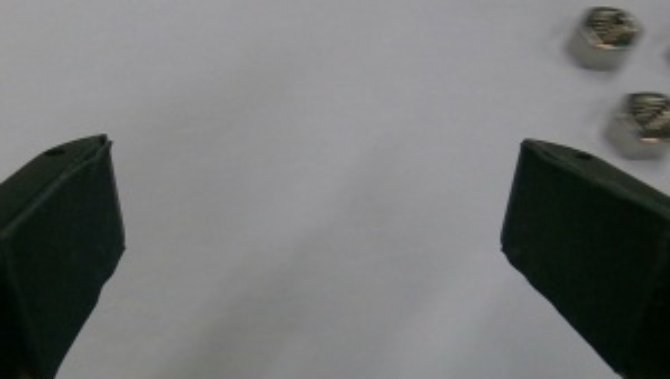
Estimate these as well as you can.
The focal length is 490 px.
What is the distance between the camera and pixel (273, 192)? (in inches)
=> About 6.5 inches.
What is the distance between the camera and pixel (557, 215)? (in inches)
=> About 3.6 inches.
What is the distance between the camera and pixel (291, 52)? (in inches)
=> About 7.6 inches.
